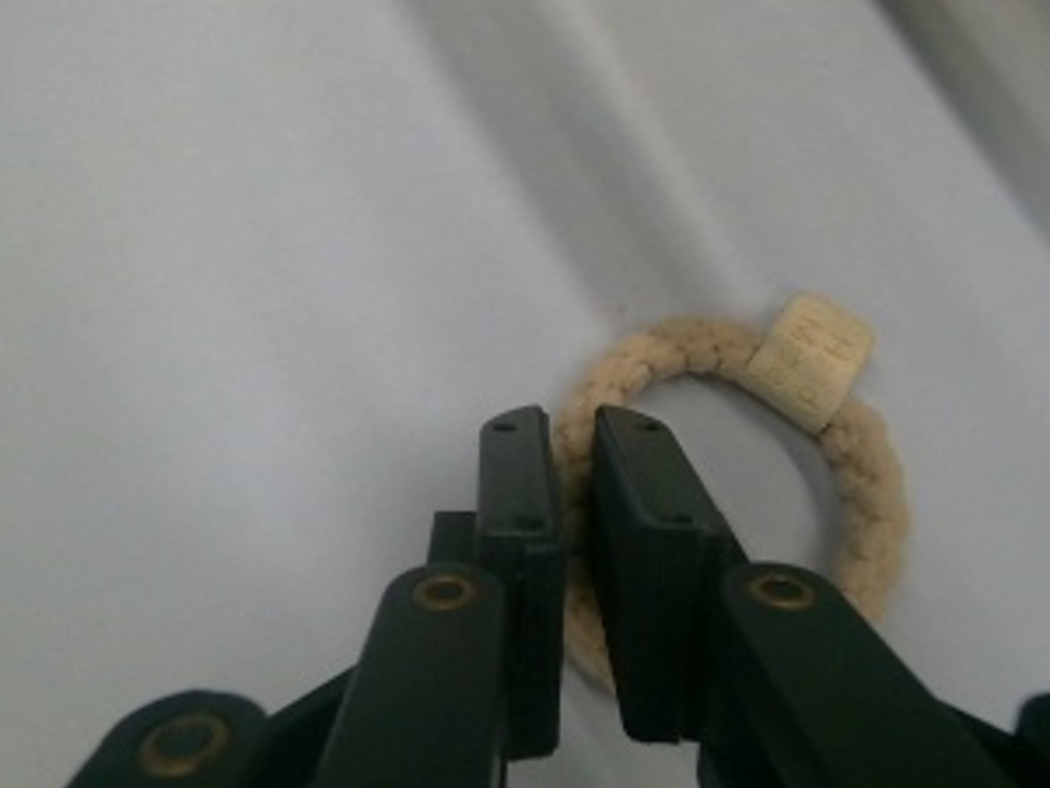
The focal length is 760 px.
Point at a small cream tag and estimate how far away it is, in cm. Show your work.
Position in the image: (810, 358)
Opposite edges: (772, 334), (848, 384)
Apparent size = sqrt((848 - 772)^2 + (384 - 334)^2) = 91 px
True size: about 1.3 cm
Distance from the camera = focal length * true size / apparent size = 760 * 1.3 / 91 = 10.9 cm
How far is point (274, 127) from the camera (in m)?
0.118
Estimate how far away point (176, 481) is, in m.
0.107
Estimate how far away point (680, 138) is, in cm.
12.1
